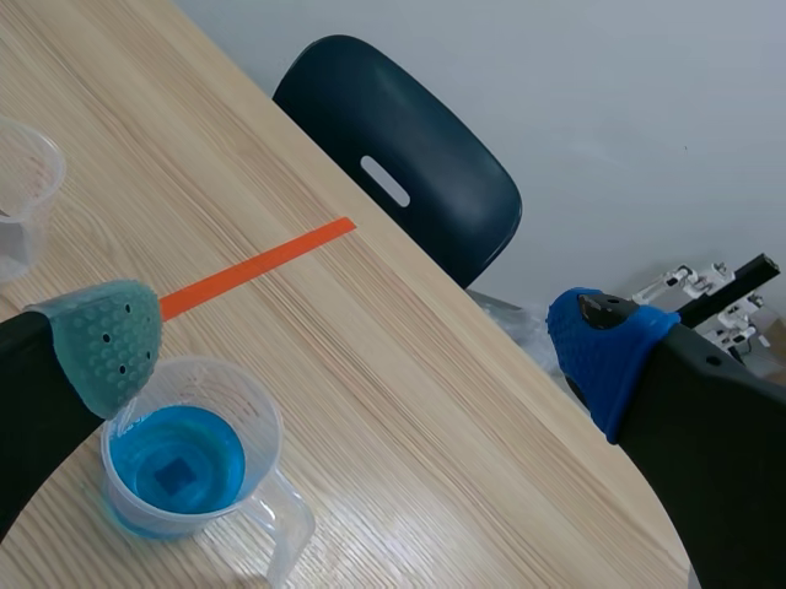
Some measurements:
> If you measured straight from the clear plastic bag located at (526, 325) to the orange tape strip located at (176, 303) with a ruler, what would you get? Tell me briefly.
Roughly 1.586 m in a straight line.
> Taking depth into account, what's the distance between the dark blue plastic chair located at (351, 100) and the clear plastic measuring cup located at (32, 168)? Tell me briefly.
Around 0.489 m.
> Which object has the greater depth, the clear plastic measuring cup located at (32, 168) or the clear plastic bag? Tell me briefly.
The clear plastic bag is further away.
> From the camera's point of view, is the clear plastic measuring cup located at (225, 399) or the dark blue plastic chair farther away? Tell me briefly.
My answer is the dark blue plastic chair.
